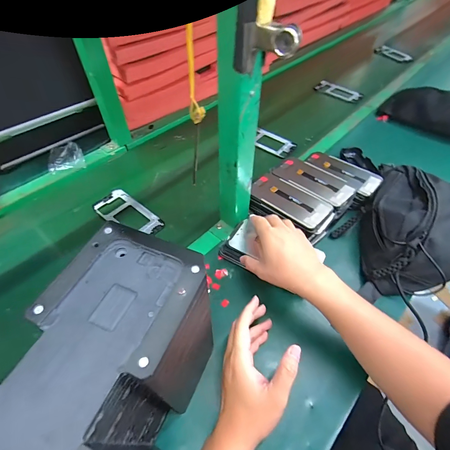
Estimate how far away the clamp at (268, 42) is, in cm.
29.2
